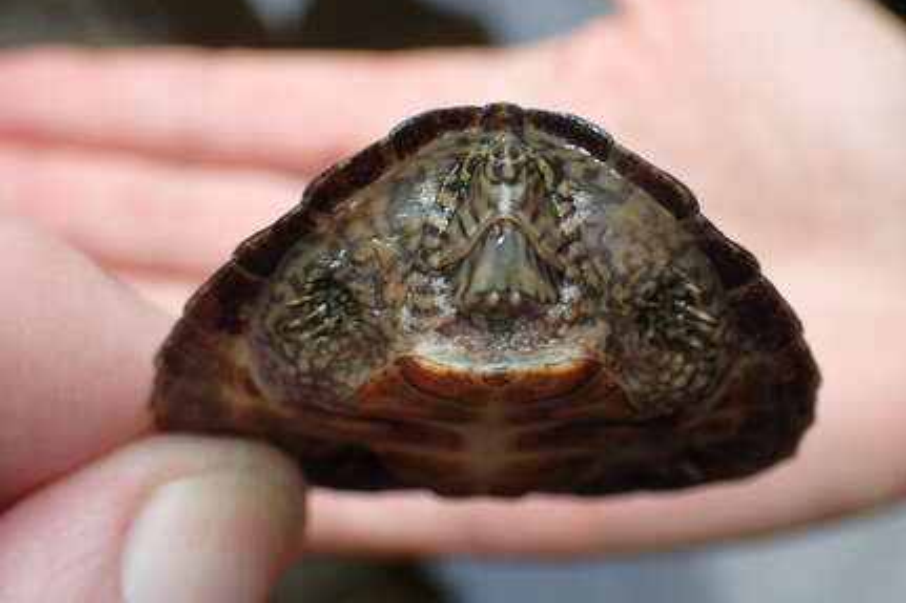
Which lies at the greater depth: pixel (240, 438) or the dark brown shell seen at (492, 320)? Answer: I think pixel (240, 438).
Work out how far pixel (32, 356) is from the camera's viewpoint. Measure in millimeters. Answer: Close to 131 millimetres.
Determine whether pixel (91, 309) is positioned at a distance of less than 300 millimetres from the camera. (yes/no) Answer: Yes
Please tell me the depth of pixel (728, 305) as seen from the camera. Measure in millimeters. Answer: I'd say 128 millimetres.
I want to know how far pixel (32, 356) is from the dark brown shell seen at (492, 320). Measure in millimeters. Answer: Best guess: 44 millimetres.
